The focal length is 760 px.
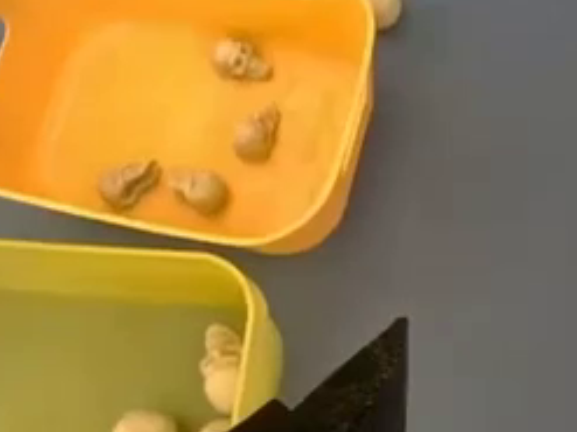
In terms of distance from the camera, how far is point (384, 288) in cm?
29.2

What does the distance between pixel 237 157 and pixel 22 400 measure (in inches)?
4.92

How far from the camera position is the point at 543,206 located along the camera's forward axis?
28.4 centimetres

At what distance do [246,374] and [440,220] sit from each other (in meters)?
0.10

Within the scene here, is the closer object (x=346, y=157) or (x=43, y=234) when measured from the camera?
(x=346, y=157)

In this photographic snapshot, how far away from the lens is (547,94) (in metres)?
0.29

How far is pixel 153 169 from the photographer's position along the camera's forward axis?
0.32 meters

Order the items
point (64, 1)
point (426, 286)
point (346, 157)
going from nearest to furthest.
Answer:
point (346, 157) → point (426, 286) → point (64, 1)

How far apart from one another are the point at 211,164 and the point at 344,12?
0.09 meters

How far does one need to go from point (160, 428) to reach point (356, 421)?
0.750 feet

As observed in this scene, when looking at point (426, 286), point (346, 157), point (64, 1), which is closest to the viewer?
point (346, 157)

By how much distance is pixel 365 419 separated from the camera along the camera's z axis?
7.2 centimetres

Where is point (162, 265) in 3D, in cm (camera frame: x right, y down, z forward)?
(-3.9, 1.6, 25.5)

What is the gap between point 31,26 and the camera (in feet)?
1.06

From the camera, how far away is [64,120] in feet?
1.12

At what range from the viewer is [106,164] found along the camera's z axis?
1.091ft

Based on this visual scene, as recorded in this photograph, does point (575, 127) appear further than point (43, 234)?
No

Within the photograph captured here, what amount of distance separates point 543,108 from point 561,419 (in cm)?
12.2

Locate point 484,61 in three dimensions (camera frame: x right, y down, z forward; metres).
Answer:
(0.082, -0.064, 0.305)

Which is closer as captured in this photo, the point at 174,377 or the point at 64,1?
the point at 174,377

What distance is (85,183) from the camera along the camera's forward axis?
33.2cm

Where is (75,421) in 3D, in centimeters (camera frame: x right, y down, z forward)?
(-7.9, 7.8, 30.6)

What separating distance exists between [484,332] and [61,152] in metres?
0.19
